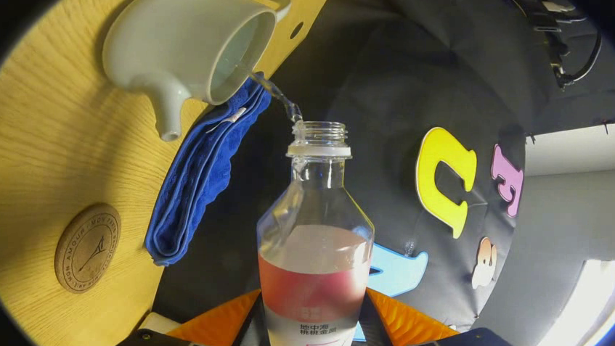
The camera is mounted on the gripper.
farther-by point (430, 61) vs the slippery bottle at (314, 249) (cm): 48.4
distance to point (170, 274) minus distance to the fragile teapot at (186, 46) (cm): 34.7
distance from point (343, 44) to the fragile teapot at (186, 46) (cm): 57.5
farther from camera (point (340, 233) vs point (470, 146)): point (470, 146)
